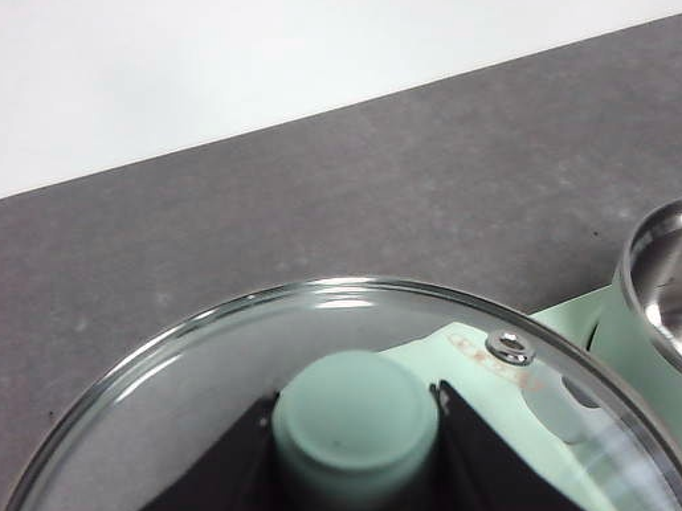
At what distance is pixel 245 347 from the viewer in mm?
173

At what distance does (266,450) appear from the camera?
3.72 inches

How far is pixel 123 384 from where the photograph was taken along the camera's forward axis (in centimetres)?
16.2

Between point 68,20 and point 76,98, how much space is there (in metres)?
0.073

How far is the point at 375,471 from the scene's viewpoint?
9.6cm

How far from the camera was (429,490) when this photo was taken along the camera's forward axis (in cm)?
10.2

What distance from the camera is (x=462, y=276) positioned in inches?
19.66

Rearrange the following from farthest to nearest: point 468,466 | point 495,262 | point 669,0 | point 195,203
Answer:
point 669,0
point 195,203
point 495,262
point 468,466

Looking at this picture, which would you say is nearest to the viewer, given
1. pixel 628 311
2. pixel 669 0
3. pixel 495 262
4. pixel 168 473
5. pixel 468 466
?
pixel 468 466

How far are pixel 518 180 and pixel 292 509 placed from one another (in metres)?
0.524

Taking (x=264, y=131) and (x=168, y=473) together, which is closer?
(x=168, y=473)

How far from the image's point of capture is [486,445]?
9.1 centimetres

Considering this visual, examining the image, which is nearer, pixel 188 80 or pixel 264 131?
pixel 188 80

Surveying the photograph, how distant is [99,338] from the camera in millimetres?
475

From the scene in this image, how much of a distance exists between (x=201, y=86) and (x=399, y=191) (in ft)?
0.732

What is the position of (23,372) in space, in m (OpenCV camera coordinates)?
(-0.236, 0.087, 0.456)

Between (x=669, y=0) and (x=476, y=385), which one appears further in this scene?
(x=669, y=0)

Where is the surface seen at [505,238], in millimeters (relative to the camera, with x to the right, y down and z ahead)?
(145, -15, 527)

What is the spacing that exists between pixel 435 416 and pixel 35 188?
0.610 meters

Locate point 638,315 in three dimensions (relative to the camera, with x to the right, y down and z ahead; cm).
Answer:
(14.6, 3.0, 29.3)

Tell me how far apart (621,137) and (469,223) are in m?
0.213

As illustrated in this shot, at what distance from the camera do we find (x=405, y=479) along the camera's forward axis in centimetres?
9.8

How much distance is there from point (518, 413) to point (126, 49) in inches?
20.33
